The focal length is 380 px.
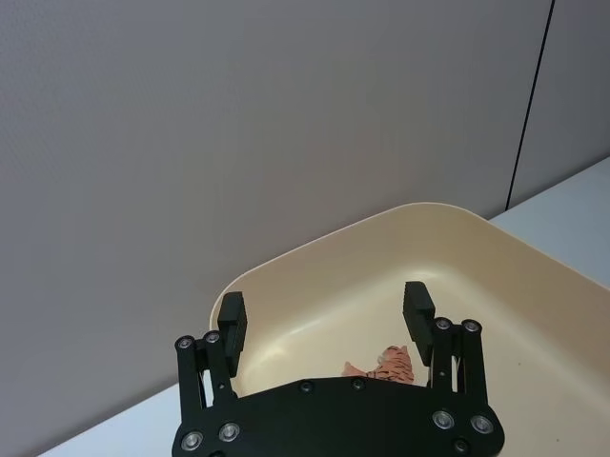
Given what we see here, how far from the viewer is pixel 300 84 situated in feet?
0.76

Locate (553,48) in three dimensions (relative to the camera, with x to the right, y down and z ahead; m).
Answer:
(0.236, -0.173, 0.352)

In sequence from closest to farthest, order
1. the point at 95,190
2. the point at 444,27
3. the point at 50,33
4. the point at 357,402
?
the point at 357,402 → the point at 50,33 → the point at 95,190 → the point at 444,27

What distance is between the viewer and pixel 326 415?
101 millimetres

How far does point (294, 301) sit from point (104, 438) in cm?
17.0

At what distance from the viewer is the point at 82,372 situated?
10.13 inches

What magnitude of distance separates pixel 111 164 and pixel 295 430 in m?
0.17

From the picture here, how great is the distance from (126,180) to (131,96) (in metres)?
0.04

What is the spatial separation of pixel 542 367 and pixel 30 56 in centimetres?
38.3

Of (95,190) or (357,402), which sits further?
(95,190)

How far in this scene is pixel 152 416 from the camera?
282 millimetres

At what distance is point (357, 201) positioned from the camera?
0.32 metres

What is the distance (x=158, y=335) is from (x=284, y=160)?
160 mm

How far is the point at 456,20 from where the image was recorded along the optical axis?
27.3 cm

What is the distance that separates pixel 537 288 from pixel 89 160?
0.33 m

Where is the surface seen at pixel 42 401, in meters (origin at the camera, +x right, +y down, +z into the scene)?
(-0.177, 0.116, 0.251)

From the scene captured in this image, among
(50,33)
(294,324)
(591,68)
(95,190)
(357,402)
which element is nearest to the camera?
(357,402)

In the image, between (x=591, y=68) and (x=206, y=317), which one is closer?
(x=206, y=317)

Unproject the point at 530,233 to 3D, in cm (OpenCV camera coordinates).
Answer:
(25.5, 0.4, 41.9)

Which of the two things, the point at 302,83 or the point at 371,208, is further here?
the point at 371,208

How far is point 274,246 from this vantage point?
0.967ft

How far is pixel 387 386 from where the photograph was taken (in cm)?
10.8

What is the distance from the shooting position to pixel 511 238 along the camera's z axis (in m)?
0.31
